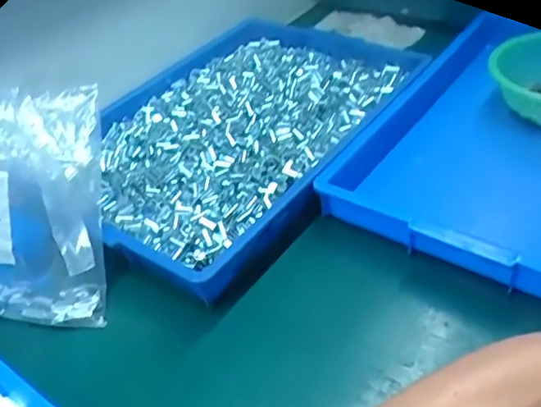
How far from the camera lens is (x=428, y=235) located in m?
0.472

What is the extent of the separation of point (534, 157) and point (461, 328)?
334 mm

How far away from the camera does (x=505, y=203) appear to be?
2.690ft

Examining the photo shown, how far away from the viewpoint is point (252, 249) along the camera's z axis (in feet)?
1.639

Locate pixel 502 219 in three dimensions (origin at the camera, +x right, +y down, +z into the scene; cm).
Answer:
(34.6, 2.4, 86.5)

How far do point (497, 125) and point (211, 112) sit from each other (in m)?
0.315

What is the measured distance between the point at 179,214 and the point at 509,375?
318 mm

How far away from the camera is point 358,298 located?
0.479 metres

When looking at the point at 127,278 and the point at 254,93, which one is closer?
the point at 127,278

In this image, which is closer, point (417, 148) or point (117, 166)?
point (117, 166)

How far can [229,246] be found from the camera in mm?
505

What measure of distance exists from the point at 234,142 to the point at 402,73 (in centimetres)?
22.1

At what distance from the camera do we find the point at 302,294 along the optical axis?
0.482 meters

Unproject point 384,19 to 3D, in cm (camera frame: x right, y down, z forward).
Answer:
(16.9, -27.1, 85.4)

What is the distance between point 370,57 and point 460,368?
0.451m

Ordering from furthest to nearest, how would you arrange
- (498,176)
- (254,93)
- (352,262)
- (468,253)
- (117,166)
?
(498,176)
(254,93)
(117,166)
(352,262)
(468,253)

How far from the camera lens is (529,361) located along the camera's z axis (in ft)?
1.096

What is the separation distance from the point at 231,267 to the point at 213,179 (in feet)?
0.381

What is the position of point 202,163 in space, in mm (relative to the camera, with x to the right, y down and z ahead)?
(-69, -41, 594)

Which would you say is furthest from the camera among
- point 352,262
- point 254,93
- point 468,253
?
point 254,93

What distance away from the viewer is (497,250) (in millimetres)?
449

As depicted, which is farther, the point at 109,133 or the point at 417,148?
the point at 417,148

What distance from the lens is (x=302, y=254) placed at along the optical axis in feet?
1.681
